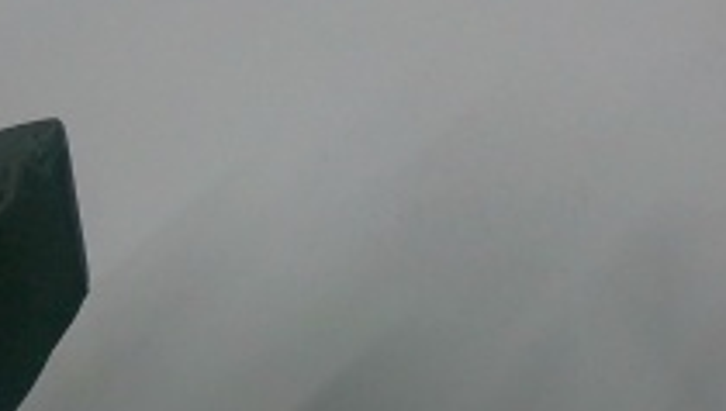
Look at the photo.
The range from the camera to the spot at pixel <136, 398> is 0.129m.
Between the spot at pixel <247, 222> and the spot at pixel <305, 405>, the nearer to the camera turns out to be the spot at pixel <305, 405>.
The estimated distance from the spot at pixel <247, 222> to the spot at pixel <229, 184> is 0.011m.
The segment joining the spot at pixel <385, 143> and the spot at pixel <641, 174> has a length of 0.051m.
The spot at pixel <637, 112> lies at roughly 0.154m from the camera.
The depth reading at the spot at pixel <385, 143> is 0.156m.
